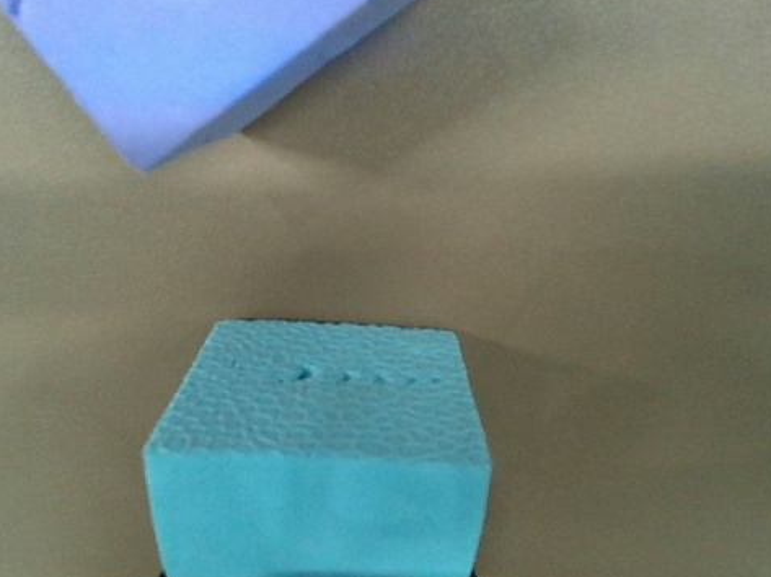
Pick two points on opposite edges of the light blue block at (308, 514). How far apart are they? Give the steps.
Actual span ≈ 5.6 cm
Opposite edges: (151, 509), (482, 520)
Span in the image = √((482 - 151)² + (520 - 509)²) = 331 px
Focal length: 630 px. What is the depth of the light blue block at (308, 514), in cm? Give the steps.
Distance from the camera = focal length · actual span / span in the image = 630 · 5.6 / 331 = 10.7 cm
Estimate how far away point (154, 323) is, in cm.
16.0
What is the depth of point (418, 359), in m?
0.138
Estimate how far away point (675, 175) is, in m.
0.141
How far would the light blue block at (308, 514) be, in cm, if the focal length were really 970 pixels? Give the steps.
Distance from the camera = focal length · actual span / span in the image = 970 · 5.6 / 331 = 16.4 cm
